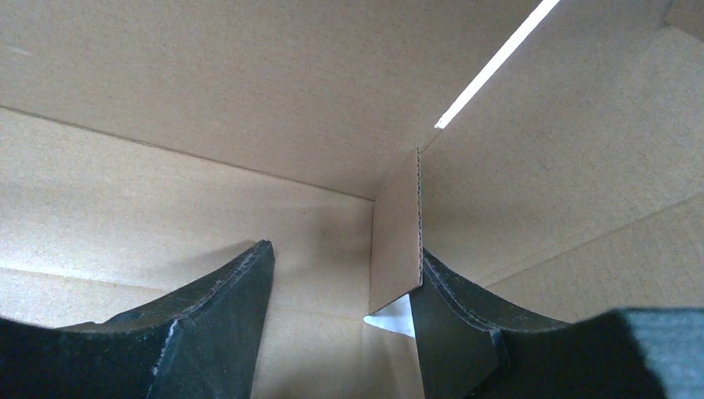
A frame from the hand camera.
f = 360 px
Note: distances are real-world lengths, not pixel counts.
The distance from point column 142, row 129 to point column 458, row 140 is 12.4 centimeters.
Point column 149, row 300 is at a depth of 12.9 centimeters.
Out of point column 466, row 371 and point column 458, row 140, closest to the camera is point column 466, row 371.
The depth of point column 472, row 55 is 10.6 centimeters.
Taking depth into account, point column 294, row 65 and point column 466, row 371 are 9.5 centimeters apart.
